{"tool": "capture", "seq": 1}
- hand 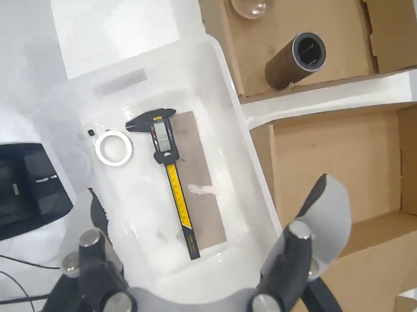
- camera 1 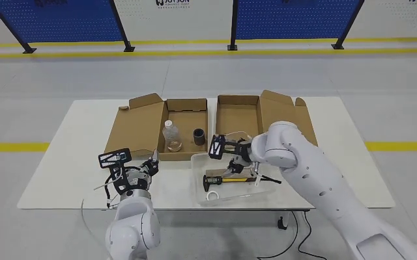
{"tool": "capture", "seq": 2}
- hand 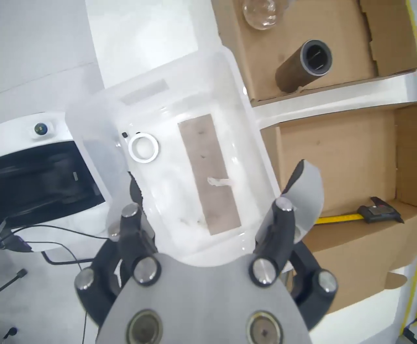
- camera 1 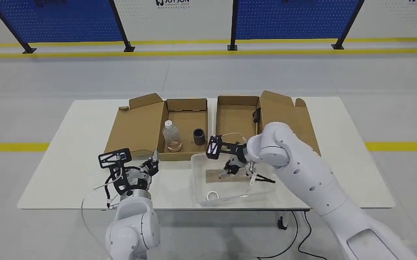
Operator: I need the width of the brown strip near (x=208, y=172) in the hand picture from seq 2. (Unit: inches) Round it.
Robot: 2 in
